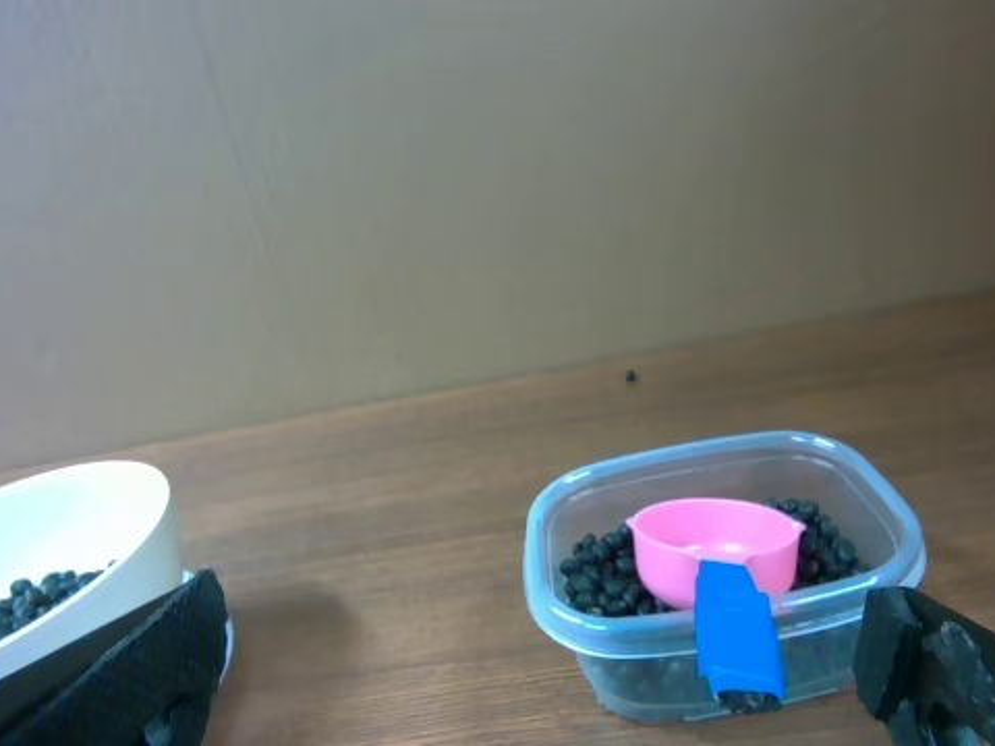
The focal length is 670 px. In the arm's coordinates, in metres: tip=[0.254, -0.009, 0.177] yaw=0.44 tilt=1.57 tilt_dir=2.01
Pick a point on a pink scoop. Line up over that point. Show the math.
Pink scoop: at (691, 529)
Going straight down, the gripper lands: below the image
Error right in the image: about 0.040 m
Error up in the image: about 0.188 m
Image right, in the arm's axes = (cos(yaw), sin(yaw)) = (cos(0.44), sin(0.44)) = (0.905, 0.426)
Image up, in the arm's axes = (-sin(yaw), cos(yaw)) = (-0.426, 0.905)
Move = error right * image right + error up * image up = 0.040 * (0.905, 0.426) + 0.188 * (-0.426, 0.905) = (-0.044, 0.187) m
New position = tip + move = (0.254, -0.009) + (-0.044, 0.187) = (0.210, 0.178) m
Distance to move = sqrt((-0.044)^2 + 0.187^2) = 0.192 m
Already lined up (within 0.02 m)? 0.192 >= 0.02, so no
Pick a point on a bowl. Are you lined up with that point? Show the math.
Bowl: at (77, 519)
Going straight down, the gripper lands: below the image
Error right in the image: about -0.302 m
Error up in the image: about 0.239 m
Image right, in the arm's axes = (cos(yaw), sin(yaw)) = (cos(0.44), sin(0.44)) = (0.905, 0.426)
Image up, in the arm's axes = (-sin(yaw), cos(yaw)) = (-0.426, 0.905)
Move = error right * image right + error up * image up = -0.302 * (0.905, 0.426) + 0.239 * (-0.426, 0.905) = (-0.375, 0.088) m
New position = tip + move = (0.254, -0.009) + (-0.375, 0.088) = (-0.121, 0.079) m
Distance to move = sqrt((-0.375)^2 + 0.088^2) = 0.385 m
Lined up (within 0.02 m)? 0.385 >= 0.02, so no
